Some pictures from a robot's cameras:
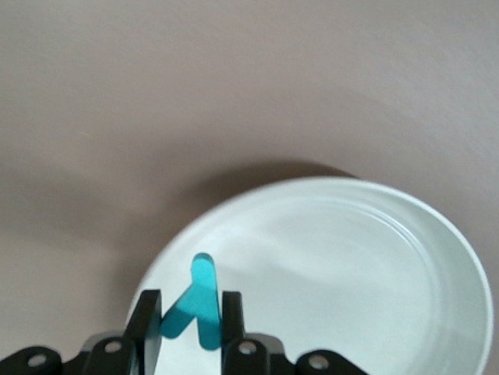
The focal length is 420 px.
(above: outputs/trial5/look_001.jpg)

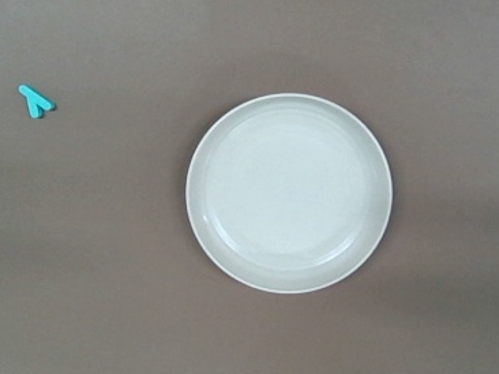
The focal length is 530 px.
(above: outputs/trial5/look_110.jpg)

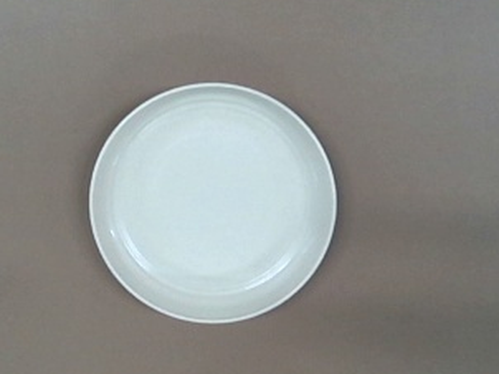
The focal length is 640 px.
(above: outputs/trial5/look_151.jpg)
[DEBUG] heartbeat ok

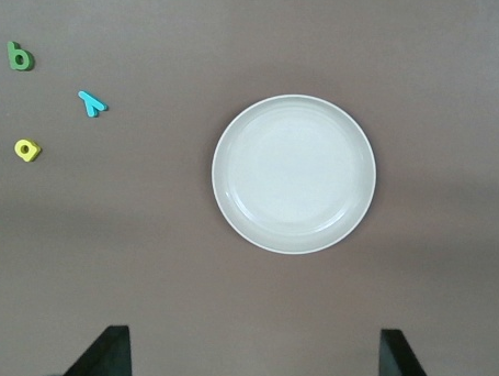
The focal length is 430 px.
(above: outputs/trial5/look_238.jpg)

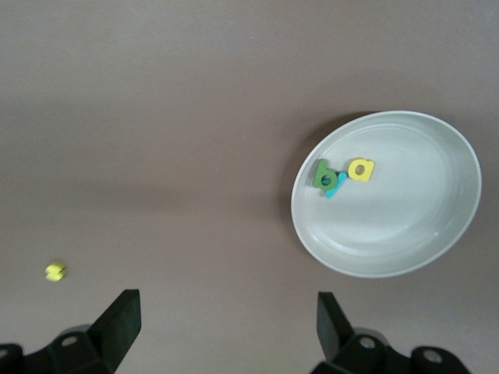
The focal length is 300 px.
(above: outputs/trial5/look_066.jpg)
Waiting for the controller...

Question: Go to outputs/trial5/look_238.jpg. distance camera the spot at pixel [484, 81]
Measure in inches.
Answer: 18.8 inches

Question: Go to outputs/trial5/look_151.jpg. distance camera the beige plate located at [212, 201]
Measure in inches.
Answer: 21.0 inches

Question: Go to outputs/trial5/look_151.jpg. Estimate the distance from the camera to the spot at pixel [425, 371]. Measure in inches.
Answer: 22.6 inches

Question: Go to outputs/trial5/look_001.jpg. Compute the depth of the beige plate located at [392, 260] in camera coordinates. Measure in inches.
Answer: 9.4 inches

